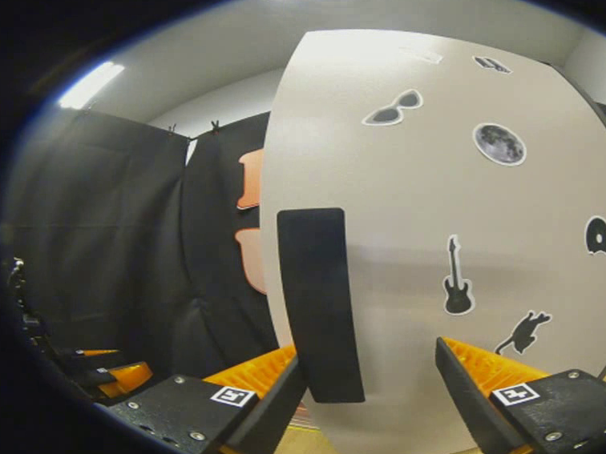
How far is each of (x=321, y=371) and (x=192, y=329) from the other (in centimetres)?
82.2

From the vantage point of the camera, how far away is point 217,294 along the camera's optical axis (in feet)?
2.507

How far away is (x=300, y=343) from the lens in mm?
116

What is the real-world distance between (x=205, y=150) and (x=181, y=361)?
35.00 inches

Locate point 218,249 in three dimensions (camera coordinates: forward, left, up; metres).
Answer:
(0.814, 0.285, -0.078)

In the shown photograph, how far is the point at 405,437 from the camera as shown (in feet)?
0.410

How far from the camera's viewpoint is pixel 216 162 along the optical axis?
88.6 centimetres

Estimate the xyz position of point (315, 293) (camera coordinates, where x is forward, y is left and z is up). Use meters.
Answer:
(0.116, -0.005, -0.035)

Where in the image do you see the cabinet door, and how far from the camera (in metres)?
(453, 255), 0.135 metres

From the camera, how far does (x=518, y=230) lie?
4.87 inches

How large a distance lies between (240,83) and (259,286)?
2000 mm

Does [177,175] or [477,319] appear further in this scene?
[177,175]

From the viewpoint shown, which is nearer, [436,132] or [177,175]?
[436,132]

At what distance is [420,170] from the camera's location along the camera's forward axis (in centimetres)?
14.6

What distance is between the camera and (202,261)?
78.0cm

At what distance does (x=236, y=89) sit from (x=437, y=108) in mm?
2248

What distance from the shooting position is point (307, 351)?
11.5 cm

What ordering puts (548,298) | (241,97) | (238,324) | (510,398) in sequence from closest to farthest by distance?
(510,398)
(548,298)
(238,324)
(241,97)
